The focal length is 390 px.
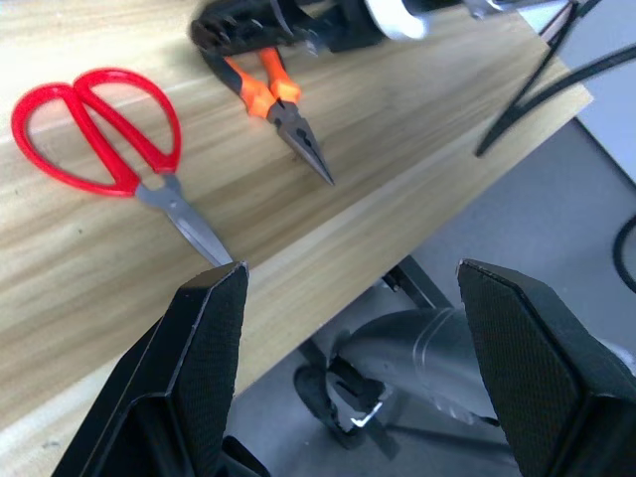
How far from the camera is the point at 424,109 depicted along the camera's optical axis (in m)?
0.348

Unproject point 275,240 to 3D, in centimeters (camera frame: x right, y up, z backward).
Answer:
(-2.5, -0.2, -24.6)

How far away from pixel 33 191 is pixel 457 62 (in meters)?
0.386

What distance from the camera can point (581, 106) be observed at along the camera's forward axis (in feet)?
1.525

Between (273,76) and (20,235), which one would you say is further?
(273,76)

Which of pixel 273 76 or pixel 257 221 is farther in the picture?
pixel 273 76

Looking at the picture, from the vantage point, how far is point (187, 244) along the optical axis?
8.84 inches

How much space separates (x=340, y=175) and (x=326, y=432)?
74.3 centimetres

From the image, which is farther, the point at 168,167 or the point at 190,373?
the point at 168,167

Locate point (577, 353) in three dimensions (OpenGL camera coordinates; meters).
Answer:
(0.043, -0.019, -0.062)

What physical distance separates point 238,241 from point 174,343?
0.172 meters

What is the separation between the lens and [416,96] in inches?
13.81

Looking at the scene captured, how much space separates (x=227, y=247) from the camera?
232 mm

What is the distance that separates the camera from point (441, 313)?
0.402 m

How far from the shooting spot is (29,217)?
0.200 metres

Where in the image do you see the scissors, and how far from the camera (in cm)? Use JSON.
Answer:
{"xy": [94, 129], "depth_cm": 22.8}

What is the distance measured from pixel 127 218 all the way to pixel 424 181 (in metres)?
0.217

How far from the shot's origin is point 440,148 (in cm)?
33.5
